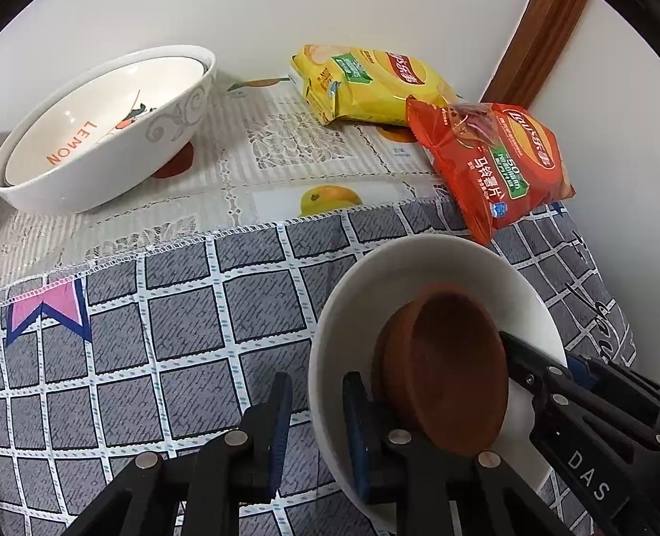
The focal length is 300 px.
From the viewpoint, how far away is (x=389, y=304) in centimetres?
12.0

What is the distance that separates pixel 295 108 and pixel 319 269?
0.597ft

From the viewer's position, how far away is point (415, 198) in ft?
0.661

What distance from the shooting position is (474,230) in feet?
0.581

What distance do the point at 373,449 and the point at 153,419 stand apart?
4.28 inches

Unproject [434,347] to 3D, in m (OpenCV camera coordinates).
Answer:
(0.043, 0.031, 0.113)

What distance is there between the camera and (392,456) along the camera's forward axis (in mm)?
64

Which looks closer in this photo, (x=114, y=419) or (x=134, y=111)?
(x=114, y=419)

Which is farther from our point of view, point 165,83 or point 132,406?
point 165,83

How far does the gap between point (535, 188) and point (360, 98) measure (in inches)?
6.16

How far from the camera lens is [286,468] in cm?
11.1

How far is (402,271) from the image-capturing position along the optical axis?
0.119 metres

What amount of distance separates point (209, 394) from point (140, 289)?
0.068 metres

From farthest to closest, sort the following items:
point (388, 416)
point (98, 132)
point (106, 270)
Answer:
1. point (98, 132)
2. point (106, 270)
3. point (388, 416)

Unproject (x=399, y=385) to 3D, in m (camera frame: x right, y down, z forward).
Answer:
(0.023, 0.037, 0.088)

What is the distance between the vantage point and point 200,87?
14.5 cm

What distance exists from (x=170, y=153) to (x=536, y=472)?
259mm

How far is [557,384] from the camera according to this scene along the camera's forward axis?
8.4cm

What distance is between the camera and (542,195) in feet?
0.637

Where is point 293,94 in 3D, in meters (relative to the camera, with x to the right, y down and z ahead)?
(-0.035, -0.182, 0.268)

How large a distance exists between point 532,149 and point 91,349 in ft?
1.140

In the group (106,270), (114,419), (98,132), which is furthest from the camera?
(98,132)

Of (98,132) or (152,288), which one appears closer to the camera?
(152,288)
